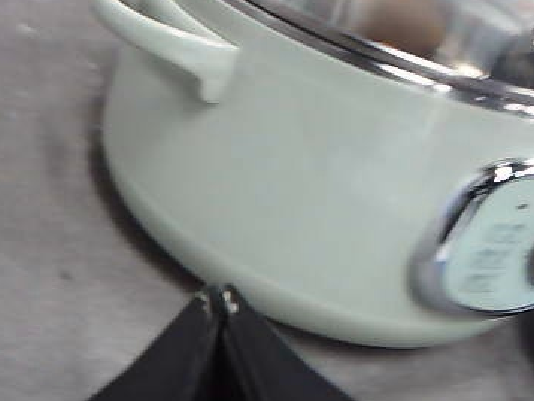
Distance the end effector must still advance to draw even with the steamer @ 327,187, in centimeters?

11.5cm

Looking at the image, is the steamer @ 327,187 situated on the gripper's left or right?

right

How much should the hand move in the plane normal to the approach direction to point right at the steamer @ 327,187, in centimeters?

right 4.0cm; down 2.1cm

